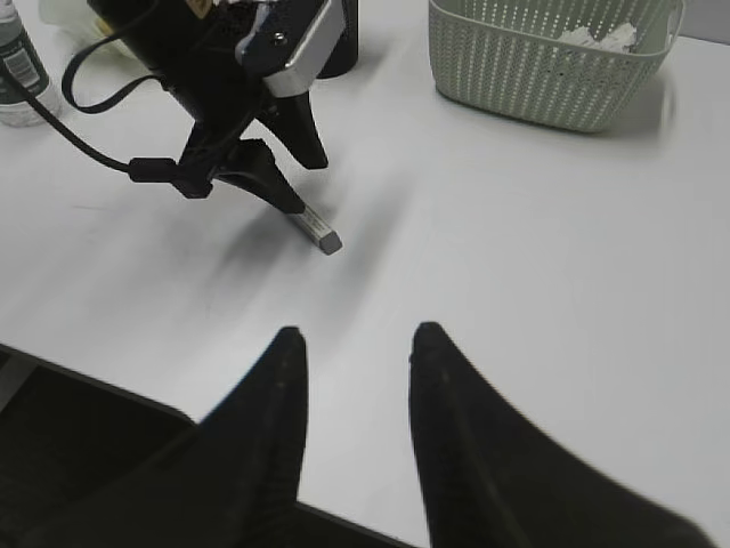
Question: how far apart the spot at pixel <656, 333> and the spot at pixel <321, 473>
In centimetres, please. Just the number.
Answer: 24.1

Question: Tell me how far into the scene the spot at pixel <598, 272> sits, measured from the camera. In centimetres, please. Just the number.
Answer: 41.4

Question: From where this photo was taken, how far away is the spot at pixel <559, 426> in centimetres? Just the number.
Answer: 34.3

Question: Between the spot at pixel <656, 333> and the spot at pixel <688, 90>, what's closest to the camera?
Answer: spot at pixel <656, 333>

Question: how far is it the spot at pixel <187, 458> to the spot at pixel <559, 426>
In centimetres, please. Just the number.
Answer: 31.4

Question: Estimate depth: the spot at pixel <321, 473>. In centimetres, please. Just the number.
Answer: 32.5

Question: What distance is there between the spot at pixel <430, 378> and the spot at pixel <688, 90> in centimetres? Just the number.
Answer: 57.0

